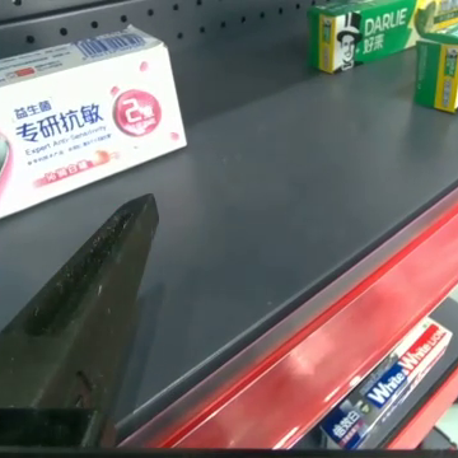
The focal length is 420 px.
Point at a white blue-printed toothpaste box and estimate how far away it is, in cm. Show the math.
Pixel: (8, 131)
Opposite edges: (0, 60), (35, 203)
Size in the image = √((35 − 0)² + (203 − 60)²) = 147 px
Real size ≈ 8.0 cm
Depth = focal length × real size / size in the image = 420 × 8.0 / 147 = 22.9 cm
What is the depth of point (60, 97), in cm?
22.0
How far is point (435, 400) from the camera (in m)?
0.549
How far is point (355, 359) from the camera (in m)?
0.202
